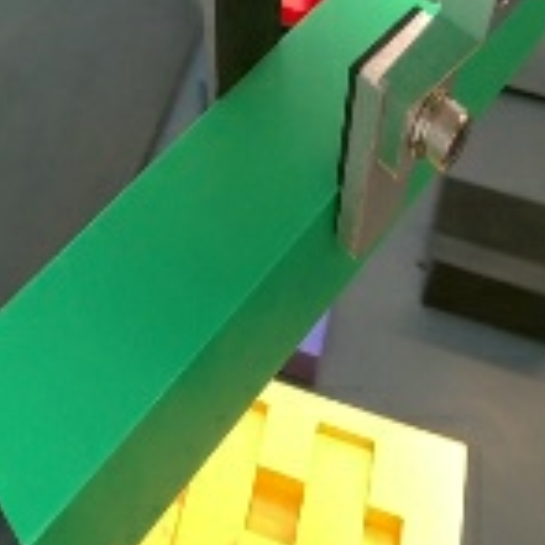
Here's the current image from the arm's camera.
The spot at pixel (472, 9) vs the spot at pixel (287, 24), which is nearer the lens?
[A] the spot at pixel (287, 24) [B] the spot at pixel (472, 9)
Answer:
[B] the spot at pixel (472, 9)
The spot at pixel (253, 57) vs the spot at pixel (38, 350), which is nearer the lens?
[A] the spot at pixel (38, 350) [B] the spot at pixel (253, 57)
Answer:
[A] the spot at pixel (38, 350)
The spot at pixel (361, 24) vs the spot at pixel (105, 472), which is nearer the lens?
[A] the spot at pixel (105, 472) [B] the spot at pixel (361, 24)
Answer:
[A] the spot at pixel (105, 472)
